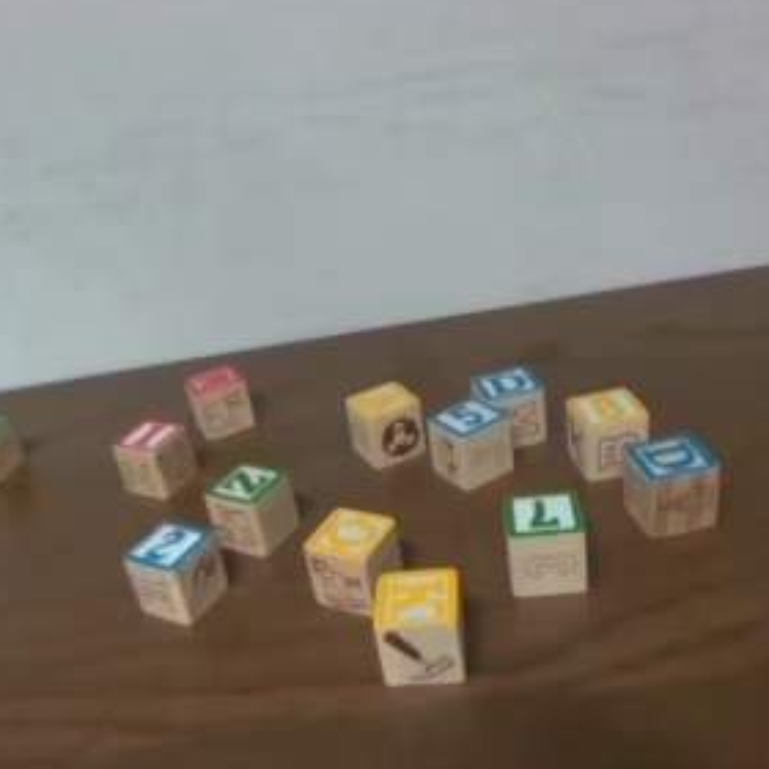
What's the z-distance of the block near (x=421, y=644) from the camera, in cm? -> Around 32.1 centimeters
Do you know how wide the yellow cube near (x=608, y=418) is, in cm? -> Around 3.5 centimeters
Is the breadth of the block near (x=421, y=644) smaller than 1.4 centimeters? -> No
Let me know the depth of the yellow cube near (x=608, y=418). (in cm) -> Around 41.1 centimeters
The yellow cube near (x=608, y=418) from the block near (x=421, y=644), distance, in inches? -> Around 6.2 inches
